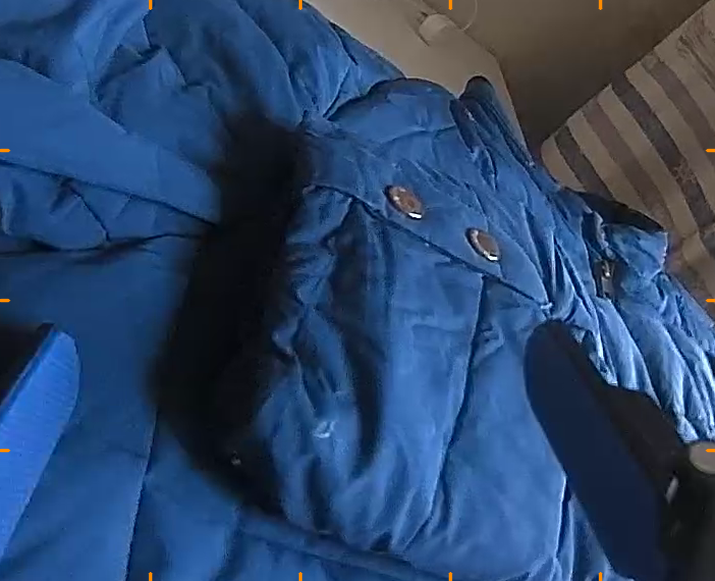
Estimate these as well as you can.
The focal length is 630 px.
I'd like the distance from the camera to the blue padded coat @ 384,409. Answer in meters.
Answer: 0.129
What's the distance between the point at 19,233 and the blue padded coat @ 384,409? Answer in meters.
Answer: 0.085
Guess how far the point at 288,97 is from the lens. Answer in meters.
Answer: 0.221
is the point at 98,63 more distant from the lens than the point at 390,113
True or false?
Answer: false
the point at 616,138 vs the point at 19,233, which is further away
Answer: point at 616,138
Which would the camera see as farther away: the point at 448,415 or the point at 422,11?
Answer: point at 422,11
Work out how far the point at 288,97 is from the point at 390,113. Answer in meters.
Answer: 0.059
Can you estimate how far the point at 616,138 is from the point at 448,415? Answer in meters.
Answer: 0.832
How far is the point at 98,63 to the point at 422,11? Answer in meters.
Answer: 0.879
